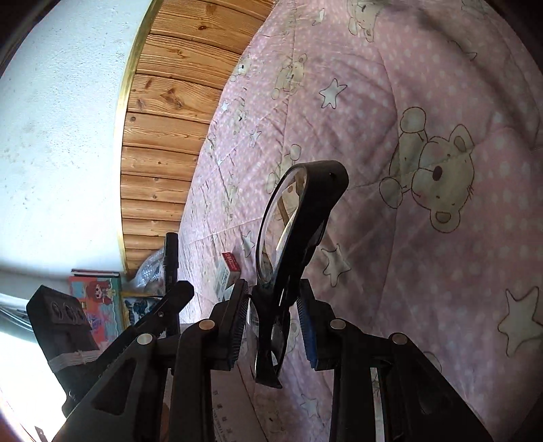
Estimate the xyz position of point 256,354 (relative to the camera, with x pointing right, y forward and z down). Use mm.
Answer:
(-9, 110, 75)

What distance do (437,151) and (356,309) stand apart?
0.101 meters

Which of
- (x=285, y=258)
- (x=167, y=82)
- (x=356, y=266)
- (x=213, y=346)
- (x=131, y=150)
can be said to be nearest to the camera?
(x=213, y=346)

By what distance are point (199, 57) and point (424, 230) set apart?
1.487 feet

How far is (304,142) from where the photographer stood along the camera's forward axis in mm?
164

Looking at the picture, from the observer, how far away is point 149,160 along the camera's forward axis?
0.442m

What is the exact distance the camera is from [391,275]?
98 mm

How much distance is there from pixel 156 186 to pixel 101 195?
0.187 metres

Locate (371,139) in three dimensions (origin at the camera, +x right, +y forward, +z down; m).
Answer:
(0.062, 0.110, -0.056)

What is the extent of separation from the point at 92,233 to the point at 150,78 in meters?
0.571

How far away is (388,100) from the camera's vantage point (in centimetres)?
9.6

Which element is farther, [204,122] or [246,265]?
[204,122]

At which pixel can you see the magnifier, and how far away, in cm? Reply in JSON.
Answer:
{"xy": [291, 217], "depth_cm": 9.0}

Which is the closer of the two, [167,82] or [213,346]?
[213,346]

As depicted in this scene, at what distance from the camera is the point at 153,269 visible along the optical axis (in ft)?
2.461

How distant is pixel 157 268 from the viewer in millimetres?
755

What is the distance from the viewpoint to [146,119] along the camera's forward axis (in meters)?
0.356

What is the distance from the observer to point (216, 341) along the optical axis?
7.2cm
